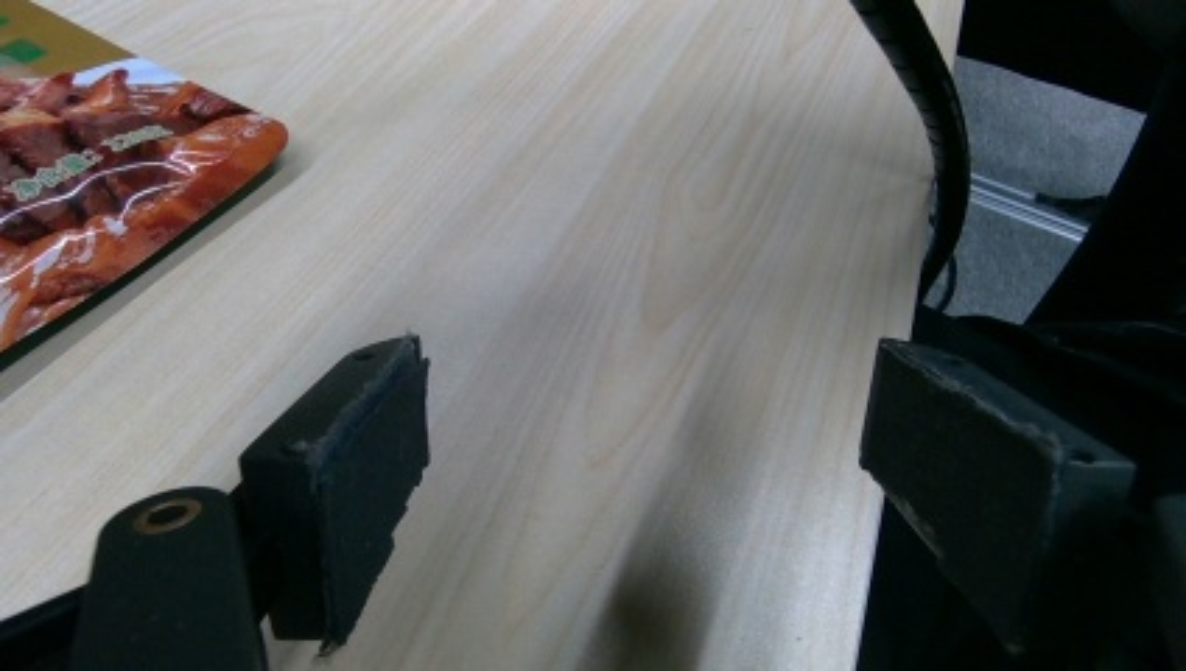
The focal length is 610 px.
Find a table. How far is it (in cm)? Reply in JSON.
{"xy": [630, 211], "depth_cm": 19.3}
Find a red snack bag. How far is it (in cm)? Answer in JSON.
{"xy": [99, 197], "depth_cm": 16.2}
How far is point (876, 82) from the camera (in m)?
0.249
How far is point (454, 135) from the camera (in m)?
0.203
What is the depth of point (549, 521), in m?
0.137
